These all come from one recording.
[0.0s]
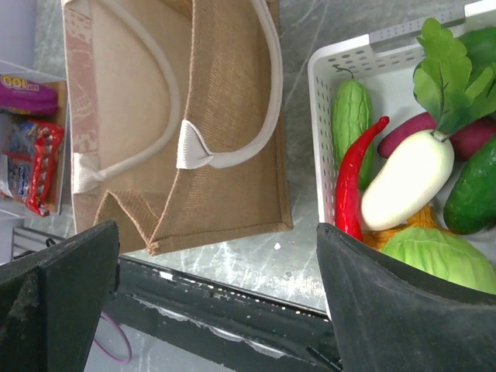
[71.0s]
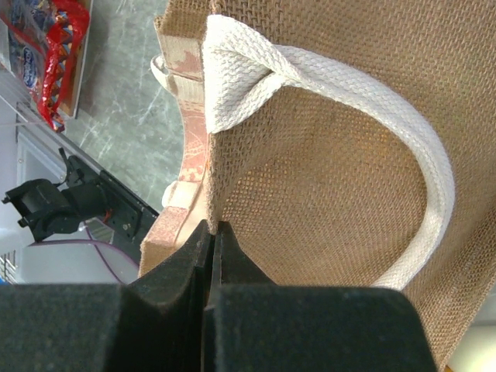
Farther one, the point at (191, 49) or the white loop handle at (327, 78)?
The point at (191, 49).

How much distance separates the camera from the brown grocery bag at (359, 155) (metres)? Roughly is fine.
0.16 metres.

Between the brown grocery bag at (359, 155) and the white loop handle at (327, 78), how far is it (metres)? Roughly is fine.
0.05 metres.

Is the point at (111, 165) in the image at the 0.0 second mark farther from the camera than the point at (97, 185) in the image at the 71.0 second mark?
No.

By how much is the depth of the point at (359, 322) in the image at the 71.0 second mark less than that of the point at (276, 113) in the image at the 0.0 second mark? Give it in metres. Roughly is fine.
0.32 metres.

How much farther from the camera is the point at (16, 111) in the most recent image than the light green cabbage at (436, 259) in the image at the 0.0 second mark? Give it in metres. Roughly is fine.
0.40 metres.

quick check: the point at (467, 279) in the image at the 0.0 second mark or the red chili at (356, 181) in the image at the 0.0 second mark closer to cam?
The point at (467, 279) in the image at the 0.0 second mark.

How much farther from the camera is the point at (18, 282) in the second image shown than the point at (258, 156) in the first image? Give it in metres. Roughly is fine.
0.51 metres.

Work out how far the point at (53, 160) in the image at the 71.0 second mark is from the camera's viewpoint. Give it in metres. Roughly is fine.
0.66 metres.

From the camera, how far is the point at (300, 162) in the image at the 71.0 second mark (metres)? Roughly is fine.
0.15 metres.

